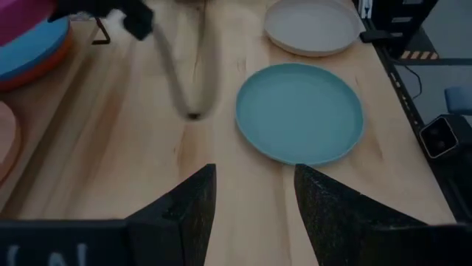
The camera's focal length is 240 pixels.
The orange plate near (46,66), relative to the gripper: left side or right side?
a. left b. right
a
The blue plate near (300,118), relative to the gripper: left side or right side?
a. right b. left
a
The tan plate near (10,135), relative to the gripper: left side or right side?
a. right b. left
b
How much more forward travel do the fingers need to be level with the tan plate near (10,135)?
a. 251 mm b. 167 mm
b
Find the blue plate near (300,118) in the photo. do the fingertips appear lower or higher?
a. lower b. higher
a
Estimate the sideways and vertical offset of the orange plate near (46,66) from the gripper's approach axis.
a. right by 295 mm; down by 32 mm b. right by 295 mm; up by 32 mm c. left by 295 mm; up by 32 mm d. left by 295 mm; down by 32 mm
c
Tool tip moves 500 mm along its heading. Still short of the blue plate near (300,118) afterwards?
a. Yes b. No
b
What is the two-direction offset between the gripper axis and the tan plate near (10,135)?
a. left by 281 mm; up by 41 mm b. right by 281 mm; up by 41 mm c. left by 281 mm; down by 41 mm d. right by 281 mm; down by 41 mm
c
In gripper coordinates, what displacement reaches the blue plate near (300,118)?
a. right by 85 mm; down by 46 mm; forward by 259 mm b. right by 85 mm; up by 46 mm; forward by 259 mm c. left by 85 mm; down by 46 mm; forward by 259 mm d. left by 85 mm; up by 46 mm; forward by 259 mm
a
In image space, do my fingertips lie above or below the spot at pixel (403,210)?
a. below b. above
b
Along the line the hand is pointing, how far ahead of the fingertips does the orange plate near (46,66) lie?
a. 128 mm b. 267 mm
b
